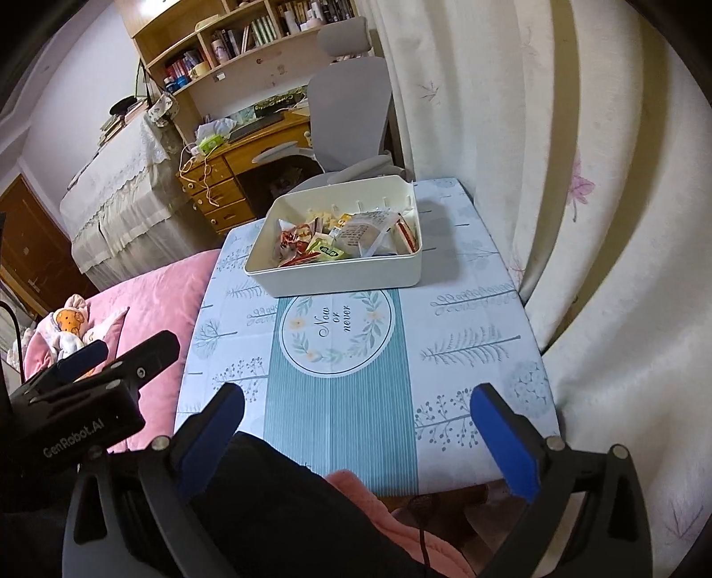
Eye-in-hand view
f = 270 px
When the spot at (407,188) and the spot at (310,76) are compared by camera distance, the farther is the spot at (310,76).
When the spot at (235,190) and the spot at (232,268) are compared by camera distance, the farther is the spot at (235,190).
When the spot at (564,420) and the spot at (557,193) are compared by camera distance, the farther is the spot at (564,420).
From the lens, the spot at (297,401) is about 395 millimeters away.
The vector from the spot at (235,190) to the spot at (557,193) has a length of 1524 millimeters.
